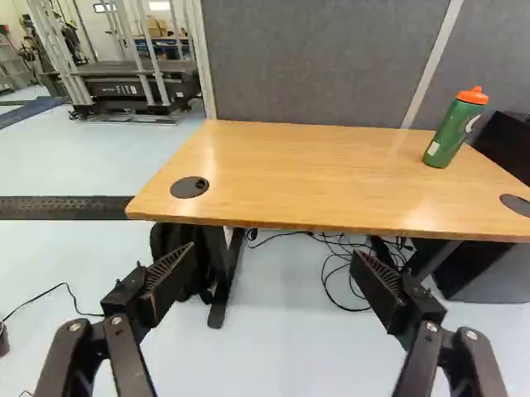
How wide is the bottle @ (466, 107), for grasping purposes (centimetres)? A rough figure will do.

I'd say 7 centimetres.

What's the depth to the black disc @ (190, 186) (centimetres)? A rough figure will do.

It's 49 centimetres away.

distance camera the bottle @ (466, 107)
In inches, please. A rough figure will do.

It's roughly 19 inches from the lens.

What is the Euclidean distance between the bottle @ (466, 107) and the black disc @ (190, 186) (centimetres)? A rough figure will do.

About 72 centimetres apart.

